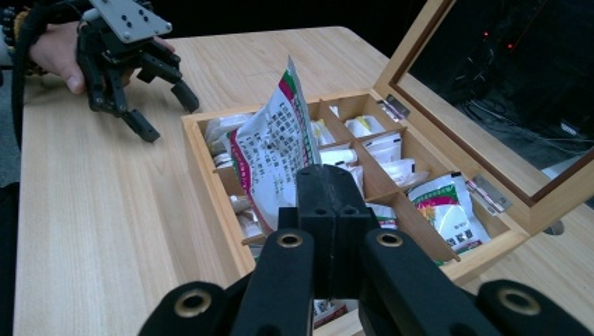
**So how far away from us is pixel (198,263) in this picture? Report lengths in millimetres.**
268 mm.

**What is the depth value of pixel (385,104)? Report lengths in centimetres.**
35.9 cm.

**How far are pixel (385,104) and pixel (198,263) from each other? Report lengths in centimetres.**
26.7 cm.

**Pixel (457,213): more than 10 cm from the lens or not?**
Yep.

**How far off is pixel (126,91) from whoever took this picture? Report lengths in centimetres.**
42.1 cm.

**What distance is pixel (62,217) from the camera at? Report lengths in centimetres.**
27.9 cm.

